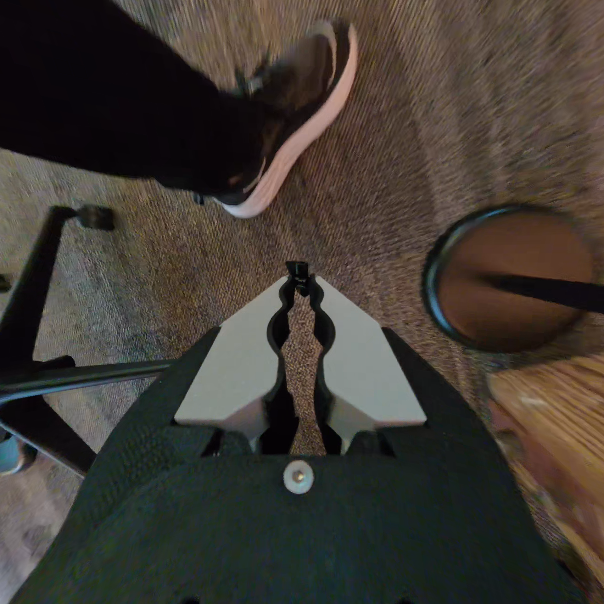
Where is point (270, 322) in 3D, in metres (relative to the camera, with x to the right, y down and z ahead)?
(-0.012, 0.008, 0.095)

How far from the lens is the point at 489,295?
0.41 m

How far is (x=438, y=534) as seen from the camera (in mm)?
43

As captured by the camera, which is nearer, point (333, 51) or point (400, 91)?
point (333, 51)

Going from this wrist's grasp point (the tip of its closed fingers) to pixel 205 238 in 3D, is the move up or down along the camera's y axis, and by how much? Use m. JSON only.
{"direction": "up", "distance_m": 0.118}

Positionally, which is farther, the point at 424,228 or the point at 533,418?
the point at 424,228

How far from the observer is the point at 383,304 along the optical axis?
0.48 m

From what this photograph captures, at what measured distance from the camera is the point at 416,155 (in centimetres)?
42.2

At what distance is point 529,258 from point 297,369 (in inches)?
17.48

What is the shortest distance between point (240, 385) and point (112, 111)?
27.5 cm

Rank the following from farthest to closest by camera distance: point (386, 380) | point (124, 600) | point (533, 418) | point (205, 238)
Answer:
point (205, 238)
point (533, 418)
point (386, 380)
point (124, 600)

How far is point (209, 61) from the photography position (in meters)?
0.46

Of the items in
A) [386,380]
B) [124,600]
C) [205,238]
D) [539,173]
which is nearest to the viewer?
[124,600]

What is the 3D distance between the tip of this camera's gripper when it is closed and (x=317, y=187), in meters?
0.37

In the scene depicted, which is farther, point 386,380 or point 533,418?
point 533,418

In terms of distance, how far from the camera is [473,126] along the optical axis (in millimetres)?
399

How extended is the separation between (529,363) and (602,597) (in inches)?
19.30

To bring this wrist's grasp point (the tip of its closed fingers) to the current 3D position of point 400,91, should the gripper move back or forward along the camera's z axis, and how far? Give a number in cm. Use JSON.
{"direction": "forward", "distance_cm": 25.6}

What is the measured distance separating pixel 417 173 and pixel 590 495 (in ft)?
1.53

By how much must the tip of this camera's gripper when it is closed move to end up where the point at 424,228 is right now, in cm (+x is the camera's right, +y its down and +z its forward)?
(21.3, -11.2, 28.8)

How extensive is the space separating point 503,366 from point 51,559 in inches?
22.68

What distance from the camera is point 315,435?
1.856ft

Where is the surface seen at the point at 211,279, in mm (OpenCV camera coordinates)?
(-195, -48, 543)

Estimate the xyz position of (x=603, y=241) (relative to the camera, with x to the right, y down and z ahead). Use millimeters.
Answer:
(464, -94, 389)

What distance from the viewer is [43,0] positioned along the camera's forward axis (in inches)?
6.27

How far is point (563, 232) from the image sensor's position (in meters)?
0.38

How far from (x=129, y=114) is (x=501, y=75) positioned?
0.51 meters
